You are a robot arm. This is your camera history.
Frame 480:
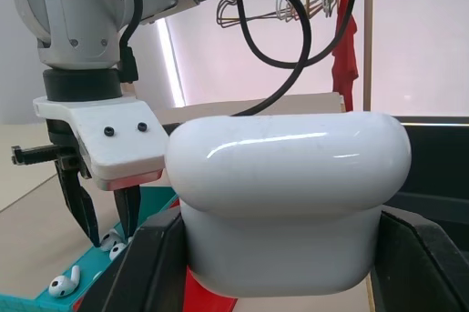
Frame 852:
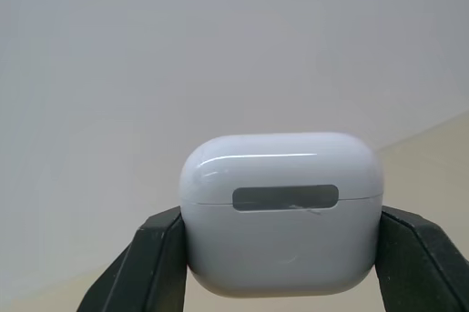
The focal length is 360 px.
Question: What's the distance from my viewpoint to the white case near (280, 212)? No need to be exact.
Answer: Close to 84 millimetres.

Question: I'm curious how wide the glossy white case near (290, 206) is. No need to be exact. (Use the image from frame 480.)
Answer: About 47 millimetres.

